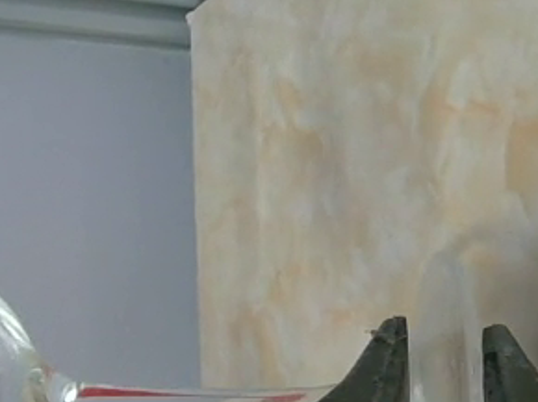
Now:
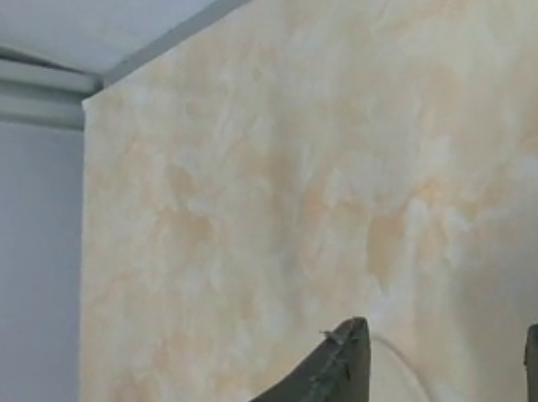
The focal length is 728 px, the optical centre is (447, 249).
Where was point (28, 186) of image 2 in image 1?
[142, 110]
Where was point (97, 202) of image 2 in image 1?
[206, 124]
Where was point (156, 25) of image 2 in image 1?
out of view
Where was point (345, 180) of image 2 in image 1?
[475, 77]
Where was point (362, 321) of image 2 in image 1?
moved
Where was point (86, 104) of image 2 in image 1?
[190, 18]
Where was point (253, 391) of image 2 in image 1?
[372, 330]
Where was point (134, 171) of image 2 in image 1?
[240, 86]
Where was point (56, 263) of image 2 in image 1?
[174, 190]
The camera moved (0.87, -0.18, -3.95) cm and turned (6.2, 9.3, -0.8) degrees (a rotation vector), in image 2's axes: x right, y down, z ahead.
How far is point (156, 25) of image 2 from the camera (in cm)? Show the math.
Same point in image 1: out of view, so can't triangulate
Depth ≈ 35.0 cm
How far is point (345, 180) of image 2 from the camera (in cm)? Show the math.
Same point in image 1: (475, 77)
Lens distortion: small
With the camera's turn undone = (475, 77) rotated by (-6.2, -9.3, 0.8) degrees = (359, 157)
Parallax in y = 157 - 180 = -23 px
Pixels from centre = 157 - 249 = -92 px
Depth = (focal length × move down - pixels from centre × move ahead) / parallax = (728 × (-0.18) - (-92) × (-3.95)) / (-23) = (-131.04 - 363.4) / (-23) = -494.44 / (-23) = 21.5 cm
